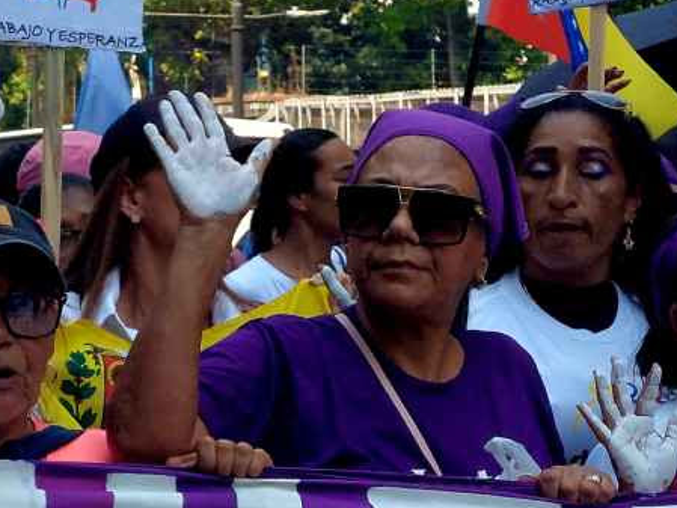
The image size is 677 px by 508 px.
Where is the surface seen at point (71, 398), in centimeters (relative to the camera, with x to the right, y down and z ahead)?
(-55, 30, 468)

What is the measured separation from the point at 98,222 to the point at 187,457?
1.57 m

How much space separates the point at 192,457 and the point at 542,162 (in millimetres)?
1249

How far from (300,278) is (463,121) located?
2.02 m

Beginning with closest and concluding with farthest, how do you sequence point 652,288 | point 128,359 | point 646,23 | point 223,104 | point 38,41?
1. point 128,359
2. point 652,288
3. point 38,41
4. point 646,23
5. point 223,104

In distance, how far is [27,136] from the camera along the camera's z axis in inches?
595

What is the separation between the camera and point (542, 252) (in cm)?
442

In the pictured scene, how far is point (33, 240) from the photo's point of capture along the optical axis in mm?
3535

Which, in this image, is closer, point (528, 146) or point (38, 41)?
point (528, 146)

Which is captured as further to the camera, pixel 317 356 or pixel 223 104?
pixel 223 104

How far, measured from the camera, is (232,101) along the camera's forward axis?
1484 inches

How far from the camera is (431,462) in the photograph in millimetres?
3789

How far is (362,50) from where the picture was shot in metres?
51.0

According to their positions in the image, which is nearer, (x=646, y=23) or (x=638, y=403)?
(x=638, y=403)

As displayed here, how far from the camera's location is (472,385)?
3.91m

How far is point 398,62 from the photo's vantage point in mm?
51150

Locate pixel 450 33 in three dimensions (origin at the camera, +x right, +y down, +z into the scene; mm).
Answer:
(2147, -4230, 43841)

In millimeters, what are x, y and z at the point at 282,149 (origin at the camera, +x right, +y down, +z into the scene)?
(-157, -293, 6433)

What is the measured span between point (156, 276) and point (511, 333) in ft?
3.10

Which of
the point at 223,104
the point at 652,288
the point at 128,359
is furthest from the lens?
the point at 223,104

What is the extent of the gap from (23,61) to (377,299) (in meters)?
45.2

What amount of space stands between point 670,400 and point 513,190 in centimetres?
47

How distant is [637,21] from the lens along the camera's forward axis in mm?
9306
